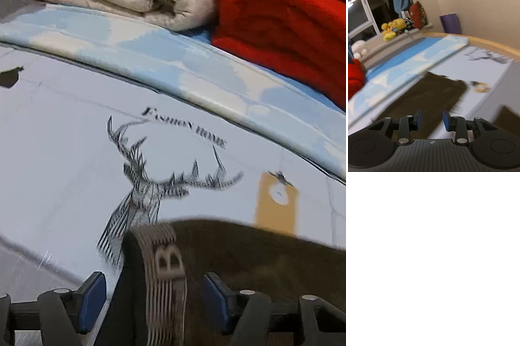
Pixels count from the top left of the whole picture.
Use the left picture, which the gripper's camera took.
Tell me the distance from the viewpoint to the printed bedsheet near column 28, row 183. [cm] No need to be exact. That's 28 centimeters.
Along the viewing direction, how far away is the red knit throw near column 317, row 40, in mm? Estimated at 539 millimeters.
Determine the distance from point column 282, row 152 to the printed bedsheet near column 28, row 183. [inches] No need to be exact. I'd say 14 inches.
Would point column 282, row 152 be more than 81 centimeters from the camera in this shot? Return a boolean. False
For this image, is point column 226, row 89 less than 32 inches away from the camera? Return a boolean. True
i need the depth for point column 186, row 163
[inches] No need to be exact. Around 14 inches.
